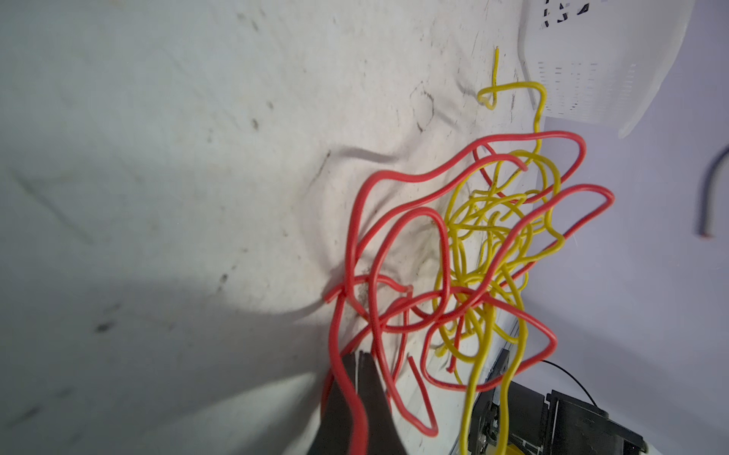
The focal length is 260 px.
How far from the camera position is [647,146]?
1.622 feet

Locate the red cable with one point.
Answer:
(394, 177)

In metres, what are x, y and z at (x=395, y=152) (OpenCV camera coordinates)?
(0.016, -0.028, 0.108)

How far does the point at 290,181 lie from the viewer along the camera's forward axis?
7.0 centimetres

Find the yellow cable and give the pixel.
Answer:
(473, 220)

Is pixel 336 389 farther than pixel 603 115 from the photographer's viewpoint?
No

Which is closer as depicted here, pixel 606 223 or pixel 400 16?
pixel 400 16

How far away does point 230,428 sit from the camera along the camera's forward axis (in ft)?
0.219

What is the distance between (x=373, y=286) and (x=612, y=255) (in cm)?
68.1

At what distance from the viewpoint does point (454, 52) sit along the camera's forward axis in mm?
142

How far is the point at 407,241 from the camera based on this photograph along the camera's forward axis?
0.127 meters

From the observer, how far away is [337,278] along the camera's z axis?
9.1cm

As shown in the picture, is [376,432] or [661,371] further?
[661,371]

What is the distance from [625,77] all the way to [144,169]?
34.9cm

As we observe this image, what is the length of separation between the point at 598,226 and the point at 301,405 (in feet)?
2.301

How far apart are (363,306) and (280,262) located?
46 mm

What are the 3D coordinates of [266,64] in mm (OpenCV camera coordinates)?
(-22, -35, 61)

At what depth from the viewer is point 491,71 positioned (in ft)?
0.664

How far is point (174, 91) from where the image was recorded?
0.048 m
